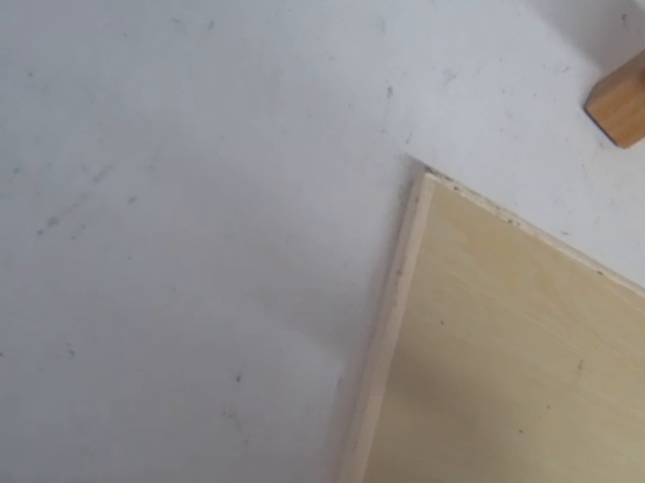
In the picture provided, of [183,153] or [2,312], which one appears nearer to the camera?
[2,312]

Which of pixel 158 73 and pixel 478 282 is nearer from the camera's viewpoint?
pixel 158 73

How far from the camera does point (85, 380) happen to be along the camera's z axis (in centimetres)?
11.7

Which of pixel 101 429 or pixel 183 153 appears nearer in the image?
pixel 101 429

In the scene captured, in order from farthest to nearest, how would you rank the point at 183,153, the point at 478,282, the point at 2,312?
the point at 478,282 > the point at 183,153 > the point at 2,312

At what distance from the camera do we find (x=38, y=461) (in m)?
0.11

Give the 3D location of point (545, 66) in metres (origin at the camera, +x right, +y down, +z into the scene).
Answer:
(0.075, -0.053, 0.194)

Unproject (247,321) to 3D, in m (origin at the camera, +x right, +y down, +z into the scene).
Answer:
(-0.016, 0.017, 0.132)

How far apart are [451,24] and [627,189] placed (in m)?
0.08

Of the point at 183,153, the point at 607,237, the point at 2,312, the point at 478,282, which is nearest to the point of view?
the point at 2,312

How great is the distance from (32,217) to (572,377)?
145mm

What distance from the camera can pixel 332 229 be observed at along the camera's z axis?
14.6 cm

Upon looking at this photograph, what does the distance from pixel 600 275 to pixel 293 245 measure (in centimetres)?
10.3

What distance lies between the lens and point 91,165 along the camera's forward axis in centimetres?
12.8

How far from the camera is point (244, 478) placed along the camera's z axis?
123 mm

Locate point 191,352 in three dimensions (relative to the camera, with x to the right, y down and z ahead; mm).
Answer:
(-27, 23, 126)

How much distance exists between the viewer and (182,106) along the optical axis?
0.458 ft

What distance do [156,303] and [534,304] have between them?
0.345ft

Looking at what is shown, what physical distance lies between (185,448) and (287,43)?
0.10 metres

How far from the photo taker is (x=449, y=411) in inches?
5.77

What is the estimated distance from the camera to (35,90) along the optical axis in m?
0.13

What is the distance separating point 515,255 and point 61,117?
0.12m

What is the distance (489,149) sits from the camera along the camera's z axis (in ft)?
0.57
